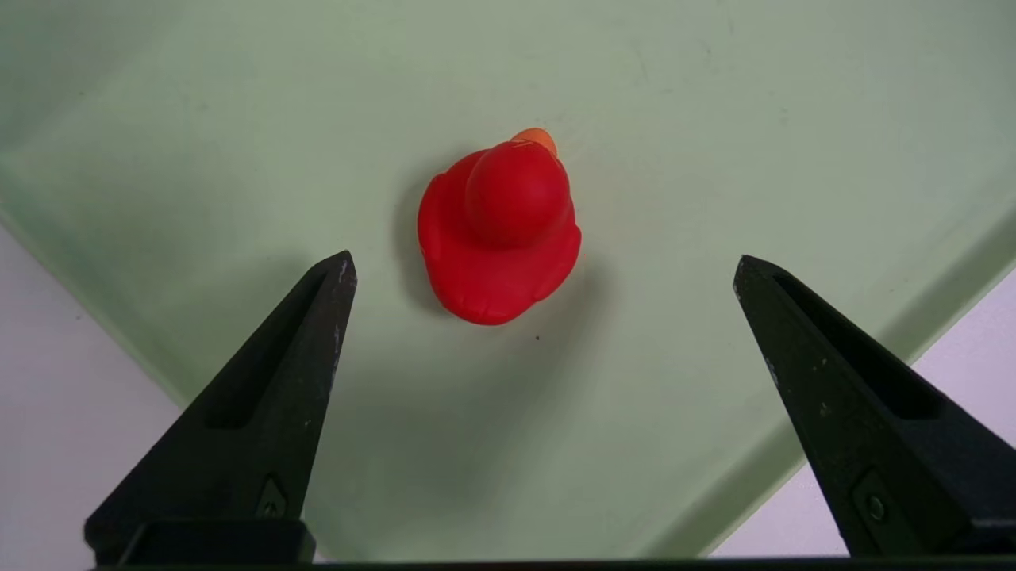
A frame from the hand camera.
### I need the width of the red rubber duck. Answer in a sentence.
I'd say 4.3 centimeters.

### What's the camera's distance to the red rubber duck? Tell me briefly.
Estimated at 12.7 centimeters.

